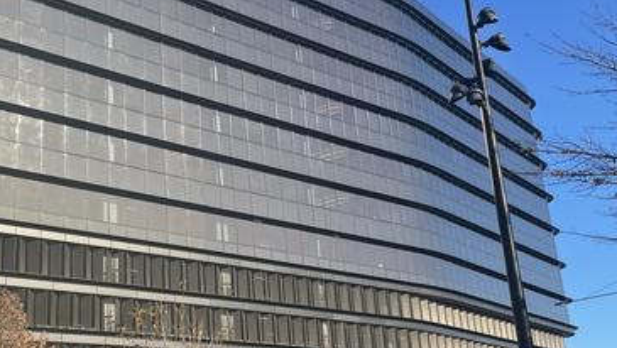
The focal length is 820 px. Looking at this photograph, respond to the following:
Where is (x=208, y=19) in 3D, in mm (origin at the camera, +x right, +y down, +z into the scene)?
(-9405, -14565, 76746)

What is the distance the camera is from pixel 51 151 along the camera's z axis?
60531mm

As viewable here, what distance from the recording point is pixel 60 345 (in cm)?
5669

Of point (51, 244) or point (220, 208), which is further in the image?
point (220, 208)

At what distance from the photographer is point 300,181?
78.4 meters

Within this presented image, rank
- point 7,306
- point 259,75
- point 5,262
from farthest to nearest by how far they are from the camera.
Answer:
1. point 259,75
2. point 5,262
3. point 7,306

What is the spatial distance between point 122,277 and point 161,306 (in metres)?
4.13

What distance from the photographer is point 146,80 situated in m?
68.9

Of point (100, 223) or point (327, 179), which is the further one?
point (327, 179)

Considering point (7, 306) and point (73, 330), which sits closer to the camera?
point (7, 306)

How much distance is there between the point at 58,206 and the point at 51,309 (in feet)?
25.4

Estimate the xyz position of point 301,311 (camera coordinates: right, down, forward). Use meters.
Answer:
(-0.65, 12.50, 74.42)

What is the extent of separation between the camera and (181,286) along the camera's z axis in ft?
216

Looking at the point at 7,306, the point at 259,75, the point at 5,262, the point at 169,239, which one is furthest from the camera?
the point at 259,75

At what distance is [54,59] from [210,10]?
61.6 feet

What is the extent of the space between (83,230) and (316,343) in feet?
82.5

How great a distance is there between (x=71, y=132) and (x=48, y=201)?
632cm

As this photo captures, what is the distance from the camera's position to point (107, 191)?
63021 millimetres

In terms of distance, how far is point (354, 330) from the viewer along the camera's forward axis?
3076 inches

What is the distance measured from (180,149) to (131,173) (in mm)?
5968

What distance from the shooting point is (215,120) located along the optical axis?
73362mm

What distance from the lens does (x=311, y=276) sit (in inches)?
3010

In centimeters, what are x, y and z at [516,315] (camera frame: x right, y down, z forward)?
(319, 218, 1303)
